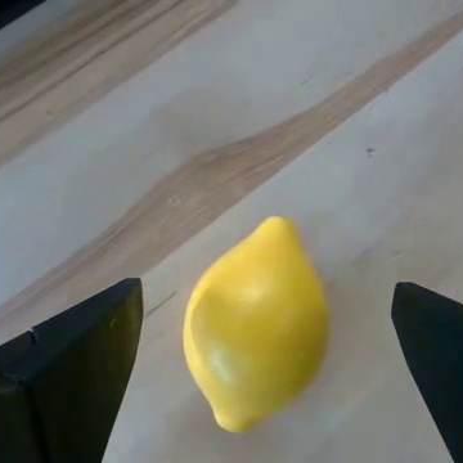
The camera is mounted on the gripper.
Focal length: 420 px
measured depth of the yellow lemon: 11.4 cm
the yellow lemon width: 4.6 cm
